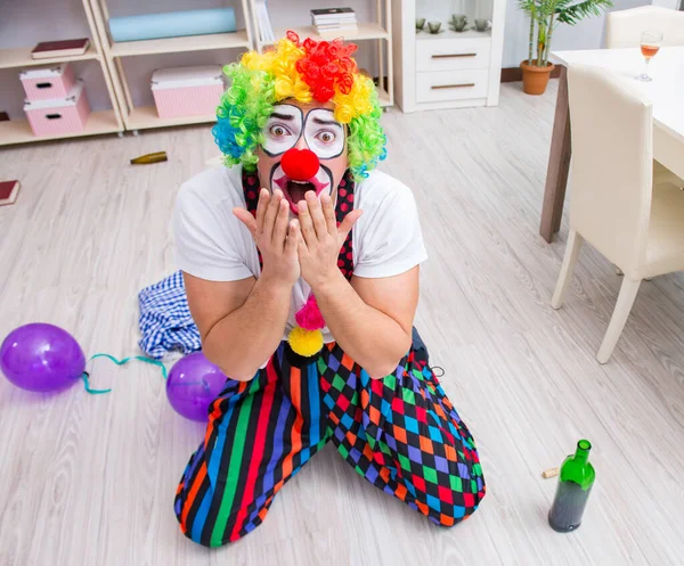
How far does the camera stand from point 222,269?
3.73ft

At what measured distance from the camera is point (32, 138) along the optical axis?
322 centimetres

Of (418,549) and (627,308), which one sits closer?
(418,549)

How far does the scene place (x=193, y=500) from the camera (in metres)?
1.30

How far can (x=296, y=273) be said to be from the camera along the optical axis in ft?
3.31

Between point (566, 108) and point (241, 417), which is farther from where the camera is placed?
point (566, 108)

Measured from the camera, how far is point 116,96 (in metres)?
3.20

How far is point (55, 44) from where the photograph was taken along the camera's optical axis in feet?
10.2

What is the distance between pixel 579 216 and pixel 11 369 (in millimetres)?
1593

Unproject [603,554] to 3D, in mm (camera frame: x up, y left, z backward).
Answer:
(-564, -544, -1269)

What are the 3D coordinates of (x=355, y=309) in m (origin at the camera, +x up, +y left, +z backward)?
(-0.05, -0.02, -1.08)

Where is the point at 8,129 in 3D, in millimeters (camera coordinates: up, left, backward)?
(836, 1810, -3312)

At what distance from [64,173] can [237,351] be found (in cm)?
230

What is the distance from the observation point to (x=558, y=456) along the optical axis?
1471 millimetres

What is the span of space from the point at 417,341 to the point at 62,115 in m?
2.56

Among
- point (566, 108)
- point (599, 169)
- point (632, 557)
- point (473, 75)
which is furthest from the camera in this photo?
point (473, 75)

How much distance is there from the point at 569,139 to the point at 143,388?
1.55 metres

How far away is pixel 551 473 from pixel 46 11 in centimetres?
327

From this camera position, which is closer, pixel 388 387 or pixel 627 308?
pixel 388 387

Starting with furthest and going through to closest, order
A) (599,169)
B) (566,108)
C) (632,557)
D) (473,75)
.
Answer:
(473,75)
(566,108)
(599,169)
(632,557)

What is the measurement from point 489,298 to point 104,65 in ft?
7.46

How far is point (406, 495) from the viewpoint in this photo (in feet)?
4.39

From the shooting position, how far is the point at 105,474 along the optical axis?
1488mm
